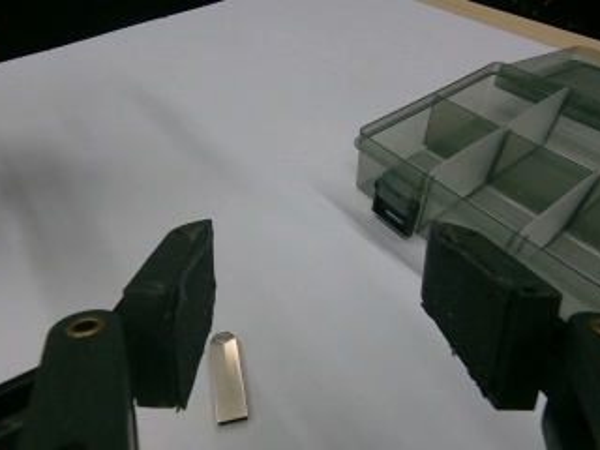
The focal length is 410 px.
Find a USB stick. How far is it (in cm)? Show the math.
Pixel: (227, 377)
Edge pixels: (222, 332), (232, 423)
Apparent size = sqrt((232 - 222)^2 + (423 - 332)^2) = 92 px
True size ≈ 3.9 cm
Depth = focal length * true size / apparent size = 410 * 3.9 / 92 = 17.4 cm
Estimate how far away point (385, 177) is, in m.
0.211
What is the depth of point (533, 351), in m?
0.064
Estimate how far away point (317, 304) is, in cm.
19.6
